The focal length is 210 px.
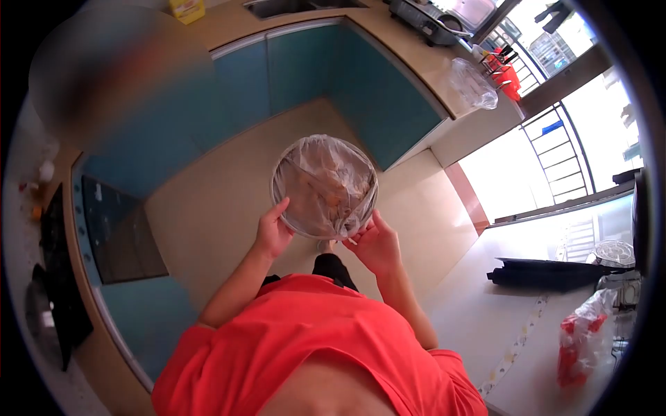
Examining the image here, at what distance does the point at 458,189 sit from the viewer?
10.471 feet

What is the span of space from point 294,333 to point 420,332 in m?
0.270

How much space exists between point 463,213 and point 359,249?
147.3cm

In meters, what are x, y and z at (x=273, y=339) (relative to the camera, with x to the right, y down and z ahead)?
(-0.055, 0.125, 0.195)

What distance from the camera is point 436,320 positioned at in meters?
0.979

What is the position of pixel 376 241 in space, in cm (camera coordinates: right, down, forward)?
(9.9, 3.9, 40.3)

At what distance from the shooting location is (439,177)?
1561mm

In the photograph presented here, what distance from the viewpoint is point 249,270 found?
0.369 metres

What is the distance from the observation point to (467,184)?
115.49 inches

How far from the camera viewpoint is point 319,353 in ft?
0.559

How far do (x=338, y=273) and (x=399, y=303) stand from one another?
47.5 centimetres

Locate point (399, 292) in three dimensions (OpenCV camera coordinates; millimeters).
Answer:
(137, 130, 357)

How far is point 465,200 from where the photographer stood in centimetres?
344.9

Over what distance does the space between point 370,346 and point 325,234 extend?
217 mm

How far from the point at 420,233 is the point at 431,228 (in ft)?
0.384

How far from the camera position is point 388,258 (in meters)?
0.378

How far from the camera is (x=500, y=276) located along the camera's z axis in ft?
2.719
